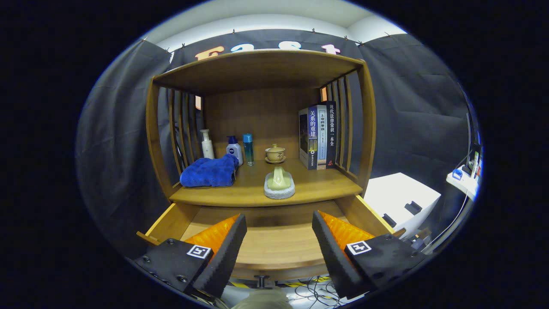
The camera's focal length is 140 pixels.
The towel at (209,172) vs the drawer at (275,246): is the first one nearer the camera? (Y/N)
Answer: N.
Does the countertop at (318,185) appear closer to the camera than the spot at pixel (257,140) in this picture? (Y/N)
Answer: Y.
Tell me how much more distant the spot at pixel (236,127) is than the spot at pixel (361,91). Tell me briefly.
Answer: Approximately 34 cm.
